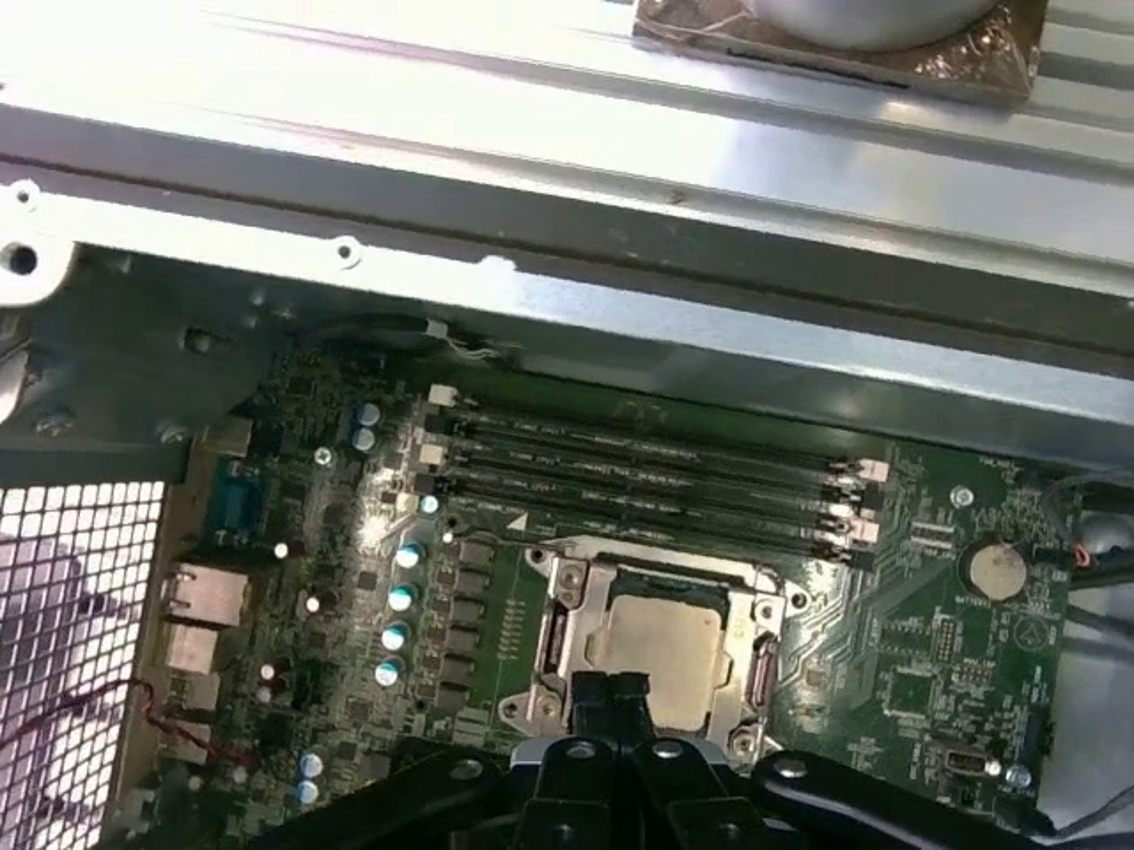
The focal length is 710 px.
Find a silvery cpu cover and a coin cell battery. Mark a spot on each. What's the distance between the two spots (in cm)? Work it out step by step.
Silvery cpu cover: pixel (645, 571), depth: about 24.7 cm
Coin cell battery: pixel (991, 567), depth: about 24.4 cm
Offset across the image: about 12.1 cm
Depth offset = 24.7 - 24.4 = 0.3 cm
Distance = sqrt(offset across the image^2 + depth offset^2) = sqrt(12.1^2 + 0.3^2) = 12.1 cm
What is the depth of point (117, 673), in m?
0.207
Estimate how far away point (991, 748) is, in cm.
24.8
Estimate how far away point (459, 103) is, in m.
0.283
